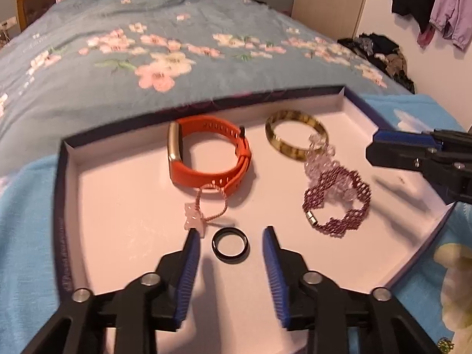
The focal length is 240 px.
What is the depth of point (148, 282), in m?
0.074
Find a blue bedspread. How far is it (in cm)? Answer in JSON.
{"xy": [77, 85], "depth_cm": 32.7}
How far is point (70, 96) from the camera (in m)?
0.314
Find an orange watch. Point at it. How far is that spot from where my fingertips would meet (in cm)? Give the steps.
Where the fingertips would meet: at (230, 235), depth ≈ 13.1 cm
Orange watch: at (181, 175), depth ≈ 15.2 cm
Ahead = object depth - fingertip depth = 15.2 - 13.1 = 2.1 cm
Right of the fingertips ≈ -3.2 cm
Down from the fingertips ≈ -3.4 cm
Straight-line distance = √(ahead² + right² + down²) = √(2.1² + (-3.2)² + (-3.4)²) = 5.1 cm
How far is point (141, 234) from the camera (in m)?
0.140
